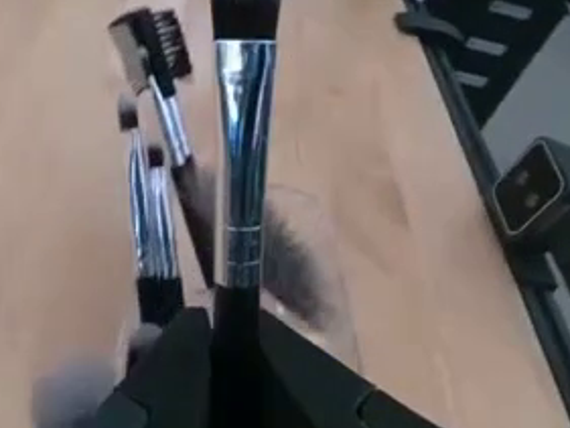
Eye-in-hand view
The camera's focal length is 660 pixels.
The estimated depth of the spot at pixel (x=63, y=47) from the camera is 0.400m.
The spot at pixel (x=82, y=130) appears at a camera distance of 0.349m.
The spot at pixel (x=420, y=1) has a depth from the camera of 0.656m.
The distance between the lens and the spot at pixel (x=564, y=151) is 0.388m.
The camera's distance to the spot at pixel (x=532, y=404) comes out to 0.322m.
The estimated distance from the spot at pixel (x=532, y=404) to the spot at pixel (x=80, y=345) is 0.208m.
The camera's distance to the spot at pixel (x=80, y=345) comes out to 0.253m.
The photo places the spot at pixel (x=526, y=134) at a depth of 2.543m.
